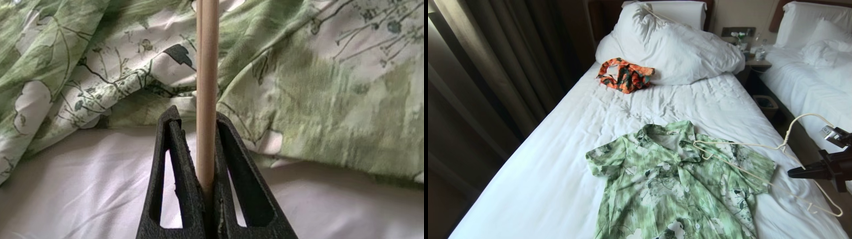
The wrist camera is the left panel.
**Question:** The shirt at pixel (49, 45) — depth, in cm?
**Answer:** 25.3 cm.

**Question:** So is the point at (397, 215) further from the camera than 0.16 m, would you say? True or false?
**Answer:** True.

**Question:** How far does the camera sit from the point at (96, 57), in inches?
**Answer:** 10.7 in.

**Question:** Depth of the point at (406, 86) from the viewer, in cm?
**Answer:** 22.5 cm.

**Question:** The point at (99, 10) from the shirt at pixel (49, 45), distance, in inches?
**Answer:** 1.9 in.

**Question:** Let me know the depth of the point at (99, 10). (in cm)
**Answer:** 26.9 cm.

